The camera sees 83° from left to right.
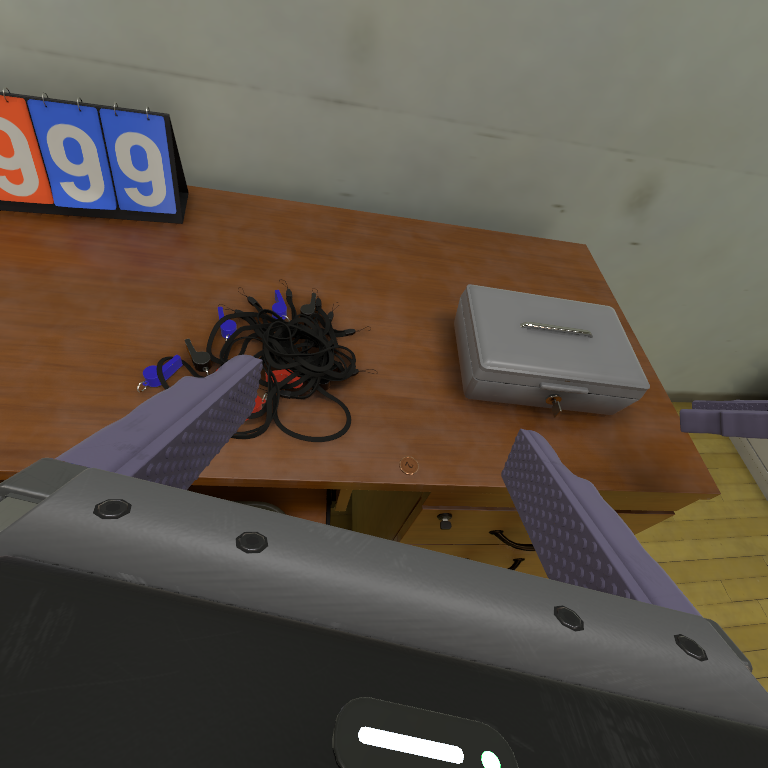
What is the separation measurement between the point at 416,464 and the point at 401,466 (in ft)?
0.07

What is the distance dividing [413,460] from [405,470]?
0.02 meters

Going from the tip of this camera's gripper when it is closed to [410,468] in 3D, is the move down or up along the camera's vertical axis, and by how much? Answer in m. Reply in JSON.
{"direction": "down", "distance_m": 0.089}

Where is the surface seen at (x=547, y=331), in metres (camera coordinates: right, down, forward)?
(0.231, -0.074, 0.614)

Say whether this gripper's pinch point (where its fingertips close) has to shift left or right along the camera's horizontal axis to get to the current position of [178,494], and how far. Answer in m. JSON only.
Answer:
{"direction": "left", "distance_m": 0.034}

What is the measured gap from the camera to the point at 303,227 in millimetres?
786

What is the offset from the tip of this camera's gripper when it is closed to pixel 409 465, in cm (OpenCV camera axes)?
(3.0, 8.5, 34.9)

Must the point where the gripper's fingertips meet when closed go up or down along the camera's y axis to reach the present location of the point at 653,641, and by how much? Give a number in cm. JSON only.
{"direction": "down", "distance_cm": 2.5}

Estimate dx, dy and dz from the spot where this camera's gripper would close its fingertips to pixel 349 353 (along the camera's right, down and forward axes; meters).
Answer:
(-0.051, -0.059, 0.442)

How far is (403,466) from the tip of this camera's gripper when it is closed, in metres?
0.36

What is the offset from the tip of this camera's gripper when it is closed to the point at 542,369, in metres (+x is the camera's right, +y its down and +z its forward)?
(0.207, -0.034, 0.383)

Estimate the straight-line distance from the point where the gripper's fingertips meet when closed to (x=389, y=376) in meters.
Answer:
0.43

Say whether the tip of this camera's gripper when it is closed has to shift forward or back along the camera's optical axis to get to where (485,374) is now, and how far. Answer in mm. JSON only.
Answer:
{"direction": "forward", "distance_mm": 379}

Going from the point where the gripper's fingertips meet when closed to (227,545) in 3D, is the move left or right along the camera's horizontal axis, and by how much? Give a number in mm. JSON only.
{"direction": "left", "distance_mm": 24}

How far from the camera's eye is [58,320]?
56.5 cm

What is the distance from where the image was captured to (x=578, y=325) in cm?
63.5

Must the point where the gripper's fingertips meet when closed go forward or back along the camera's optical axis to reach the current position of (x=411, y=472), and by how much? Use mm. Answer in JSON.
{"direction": "forward", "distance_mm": 344}

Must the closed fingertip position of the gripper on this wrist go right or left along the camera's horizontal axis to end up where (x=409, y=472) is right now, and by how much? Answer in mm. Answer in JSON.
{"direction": "right", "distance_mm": 30}

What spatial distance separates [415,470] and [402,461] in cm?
1.9

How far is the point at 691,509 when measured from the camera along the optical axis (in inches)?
59.40
